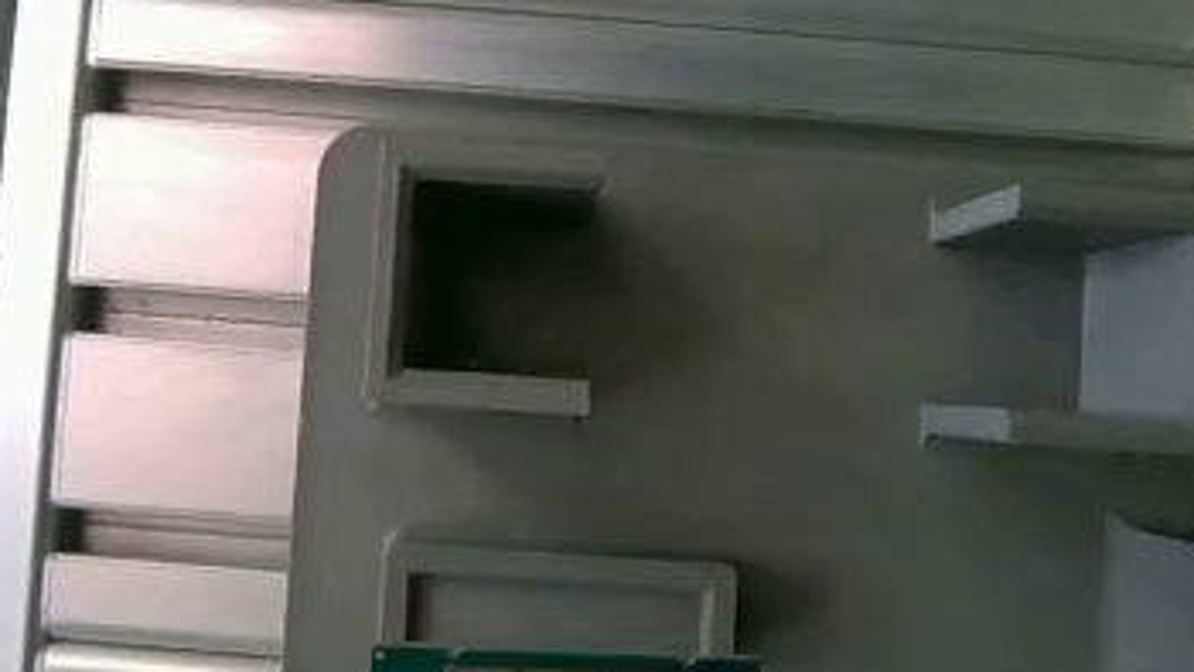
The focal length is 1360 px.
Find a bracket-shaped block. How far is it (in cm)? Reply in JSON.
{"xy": [1151, 254], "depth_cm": 21.3}
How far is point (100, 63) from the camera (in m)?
0.247
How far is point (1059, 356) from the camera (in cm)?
23.6
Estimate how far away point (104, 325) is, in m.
0.249
